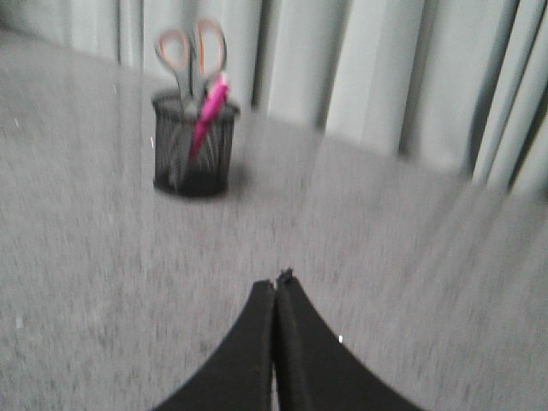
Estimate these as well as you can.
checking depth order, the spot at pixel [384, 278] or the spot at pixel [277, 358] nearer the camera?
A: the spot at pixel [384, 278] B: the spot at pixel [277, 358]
B: the spot at pixel [277, 358]
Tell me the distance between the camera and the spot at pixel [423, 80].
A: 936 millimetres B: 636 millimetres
B: 636 millimetres
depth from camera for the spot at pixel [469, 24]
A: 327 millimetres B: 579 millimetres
B: 579 millimetres
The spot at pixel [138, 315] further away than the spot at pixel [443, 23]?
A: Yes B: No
B: No
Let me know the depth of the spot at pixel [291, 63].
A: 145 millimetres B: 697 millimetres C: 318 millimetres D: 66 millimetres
B: 697 millimetres
